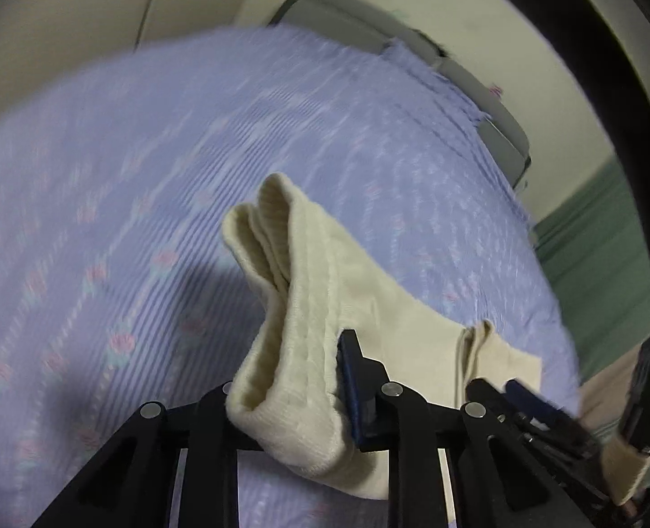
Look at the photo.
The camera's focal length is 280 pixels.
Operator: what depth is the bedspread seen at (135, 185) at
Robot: 7.7 in
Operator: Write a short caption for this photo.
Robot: A black gripper holds a folded cream cloth over a bed with a floral, striped lavender cover.
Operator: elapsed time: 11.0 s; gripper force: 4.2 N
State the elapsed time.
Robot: The elapsed time is 11.0 s.
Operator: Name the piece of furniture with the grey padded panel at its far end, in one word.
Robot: Bed
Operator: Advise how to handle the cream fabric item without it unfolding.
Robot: Pinch all of its folded layers together firmly and lift it slowly.
